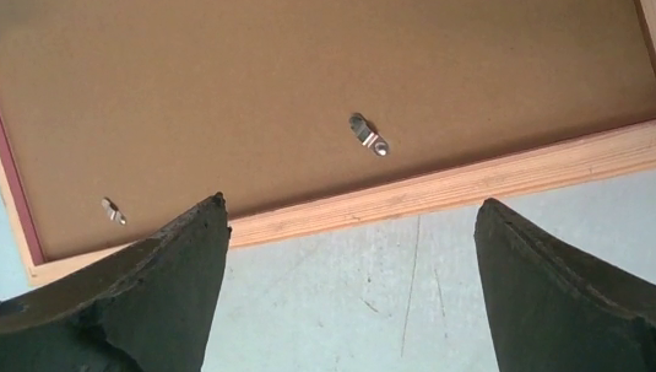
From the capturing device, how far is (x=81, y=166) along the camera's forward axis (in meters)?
0.367

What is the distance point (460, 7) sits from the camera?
8.16 inches

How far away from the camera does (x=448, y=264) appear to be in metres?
0.239

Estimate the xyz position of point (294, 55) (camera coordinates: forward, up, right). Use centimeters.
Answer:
(25.4, 6.3, -1.6)

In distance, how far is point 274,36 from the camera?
0.258m

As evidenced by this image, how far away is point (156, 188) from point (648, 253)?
264 millimetres

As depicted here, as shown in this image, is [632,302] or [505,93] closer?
[632,302]

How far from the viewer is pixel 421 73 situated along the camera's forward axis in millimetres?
223

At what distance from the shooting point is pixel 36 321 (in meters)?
0.069

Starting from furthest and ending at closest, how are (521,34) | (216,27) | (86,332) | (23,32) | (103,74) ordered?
(23,32)
(103,74)
(216,27)
(521,34)
(86,332)

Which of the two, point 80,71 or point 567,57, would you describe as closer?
point 567,57

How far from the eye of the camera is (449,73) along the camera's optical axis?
217 mm

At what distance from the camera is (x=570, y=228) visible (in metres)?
0.206

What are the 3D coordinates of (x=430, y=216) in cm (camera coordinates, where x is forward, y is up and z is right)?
(23.8, -1.4, 4.7)

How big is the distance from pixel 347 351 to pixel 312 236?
2.48 inches

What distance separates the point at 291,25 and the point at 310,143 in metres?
0.058

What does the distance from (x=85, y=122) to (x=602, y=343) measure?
0.349 metres

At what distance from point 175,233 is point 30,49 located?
0.327 meters

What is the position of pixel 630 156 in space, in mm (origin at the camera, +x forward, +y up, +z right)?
(185, 11, 110)

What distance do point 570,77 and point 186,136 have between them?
0.678 ft

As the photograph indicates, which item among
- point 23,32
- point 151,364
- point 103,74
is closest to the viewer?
point 151,364

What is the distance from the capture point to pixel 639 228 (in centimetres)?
19.2
